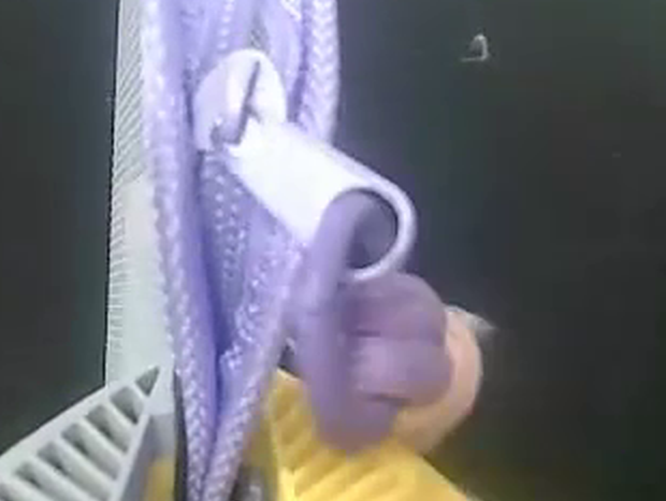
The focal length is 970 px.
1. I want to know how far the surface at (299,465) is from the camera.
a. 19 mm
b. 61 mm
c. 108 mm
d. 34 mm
c. 108 mm
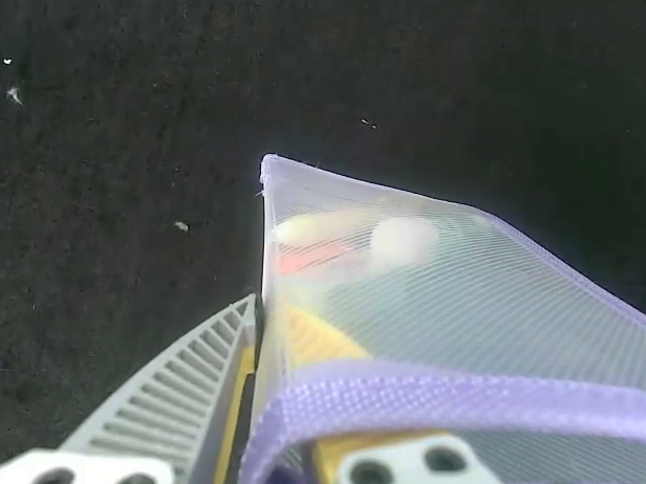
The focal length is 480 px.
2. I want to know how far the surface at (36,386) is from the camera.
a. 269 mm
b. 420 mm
a. 269 mm
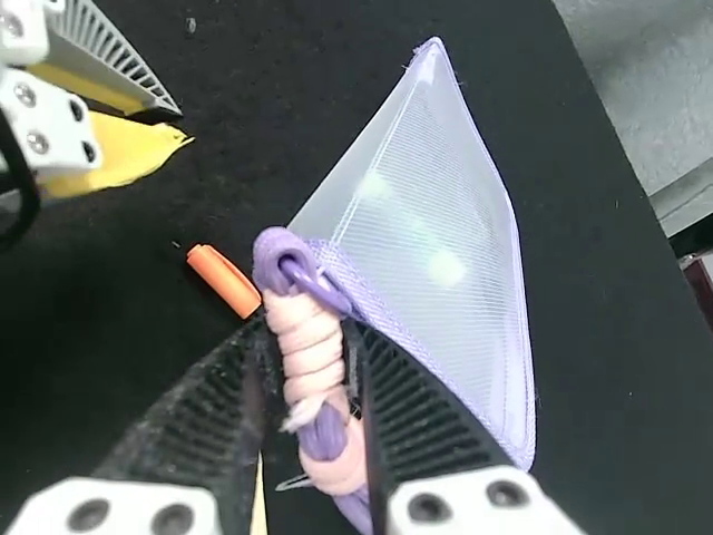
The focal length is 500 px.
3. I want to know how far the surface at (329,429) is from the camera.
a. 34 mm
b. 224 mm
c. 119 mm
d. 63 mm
c. 119 mm
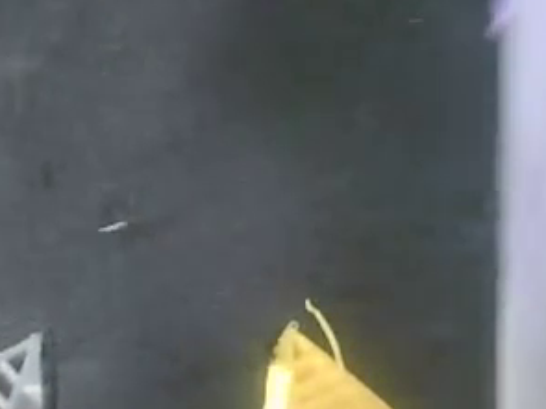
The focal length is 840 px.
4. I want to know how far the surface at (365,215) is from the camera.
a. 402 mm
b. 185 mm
b. 185 mm
